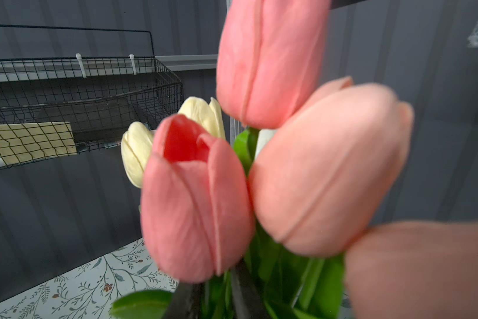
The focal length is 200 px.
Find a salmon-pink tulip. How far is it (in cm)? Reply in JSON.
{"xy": [274, 29], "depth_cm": 5.3}
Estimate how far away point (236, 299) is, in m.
0.070
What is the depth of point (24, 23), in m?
0.322
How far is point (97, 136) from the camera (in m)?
0.289
